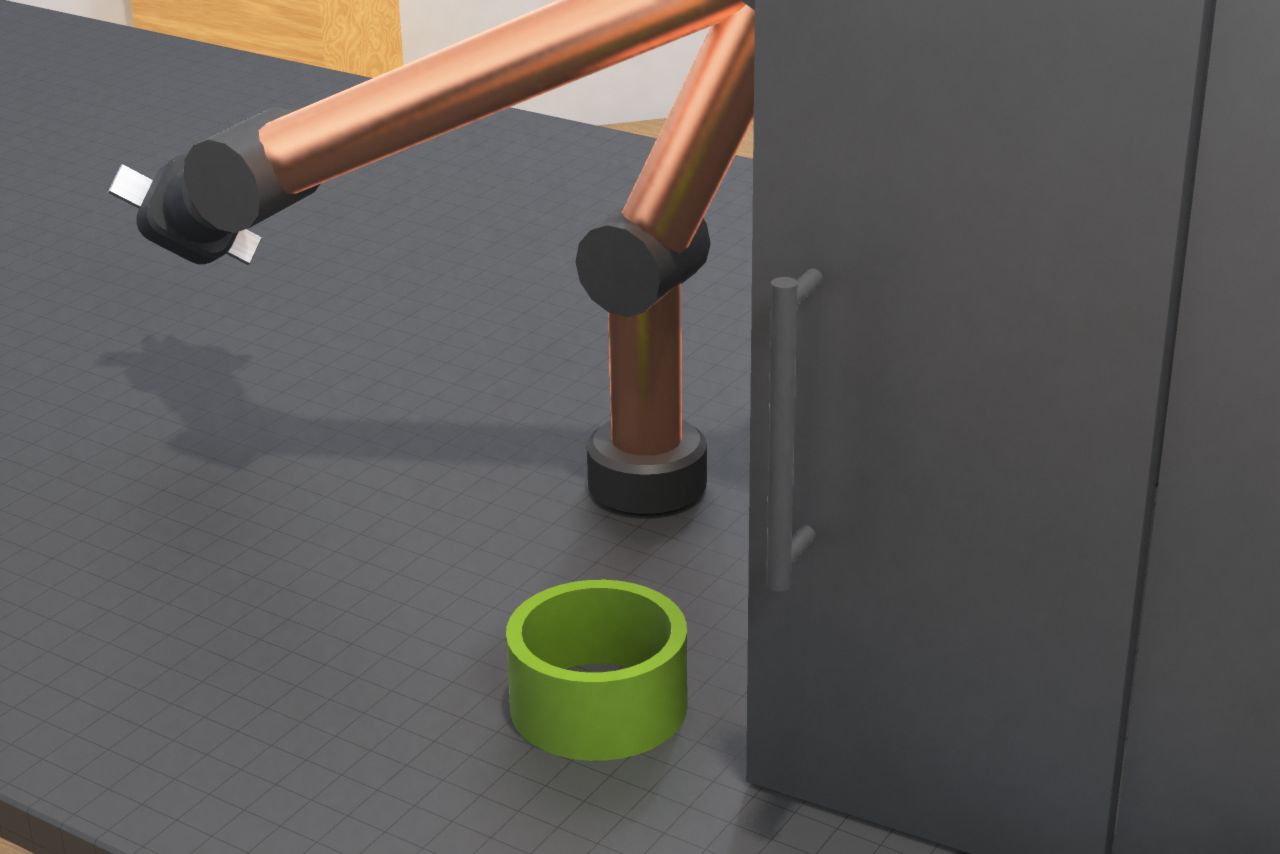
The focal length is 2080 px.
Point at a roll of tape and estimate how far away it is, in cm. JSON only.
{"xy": [597, 699], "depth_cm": 101.9}
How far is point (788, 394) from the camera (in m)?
0.86
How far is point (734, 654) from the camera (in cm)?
111.6
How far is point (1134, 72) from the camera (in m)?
0.77
